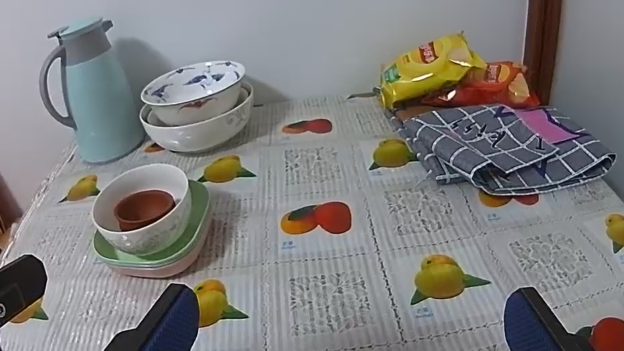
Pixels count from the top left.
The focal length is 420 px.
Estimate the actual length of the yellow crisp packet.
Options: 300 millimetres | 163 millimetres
163 millimetres
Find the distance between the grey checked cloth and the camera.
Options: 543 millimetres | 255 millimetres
543 millimetres
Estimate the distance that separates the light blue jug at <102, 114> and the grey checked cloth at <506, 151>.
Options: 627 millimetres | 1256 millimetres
627 millimetres
